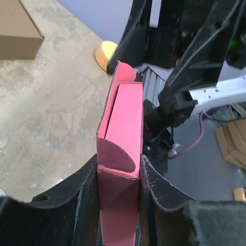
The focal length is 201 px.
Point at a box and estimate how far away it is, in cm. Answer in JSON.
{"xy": [121, 129], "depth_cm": 13.9}
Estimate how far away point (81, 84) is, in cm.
48.9
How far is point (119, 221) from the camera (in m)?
0.13
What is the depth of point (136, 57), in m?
0.25
